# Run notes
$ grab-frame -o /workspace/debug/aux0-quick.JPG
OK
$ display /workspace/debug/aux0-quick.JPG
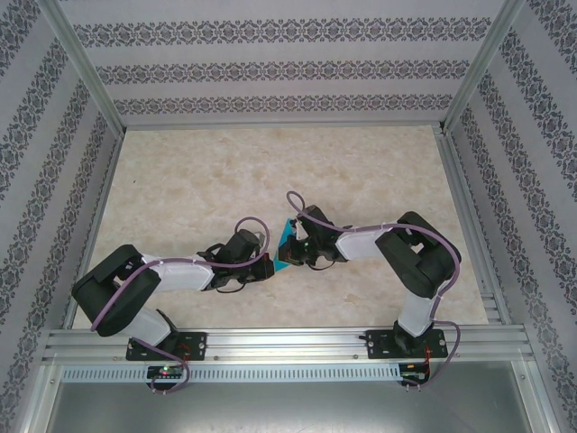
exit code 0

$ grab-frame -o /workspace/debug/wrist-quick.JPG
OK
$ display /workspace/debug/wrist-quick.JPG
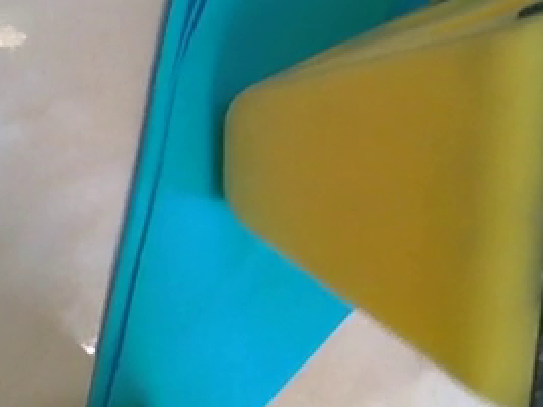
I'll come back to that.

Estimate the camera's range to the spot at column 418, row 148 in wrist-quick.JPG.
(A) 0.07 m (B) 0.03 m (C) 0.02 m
(A) 0.07 m
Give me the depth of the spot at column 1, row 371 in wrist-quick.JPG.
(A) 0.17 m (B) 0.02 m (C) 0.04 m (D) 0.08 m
(D) 0.08 m
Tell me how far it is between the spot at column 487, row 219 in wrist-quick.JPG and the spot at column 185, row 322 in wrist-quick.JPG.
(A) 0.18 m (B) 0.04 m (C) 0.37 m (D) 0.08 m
(B) 0.04 m
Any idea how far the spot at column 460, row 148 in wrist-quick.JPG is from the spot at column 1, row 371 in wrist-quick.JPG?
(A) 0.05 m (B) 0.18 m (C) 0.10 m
(A) 0.05 m
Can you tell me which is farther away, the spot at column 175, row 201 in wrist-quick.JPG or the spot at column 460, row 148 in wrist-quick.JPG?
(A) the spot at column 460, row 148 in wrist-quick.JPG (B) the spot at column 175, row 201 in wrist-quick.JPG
(B) the spot at column 175, row 201 in wrist-quick.JPG
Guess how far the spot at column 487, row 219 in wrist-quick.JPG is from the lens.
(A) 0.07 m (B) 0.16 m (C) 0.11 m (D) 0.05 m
(A) 0.07 m
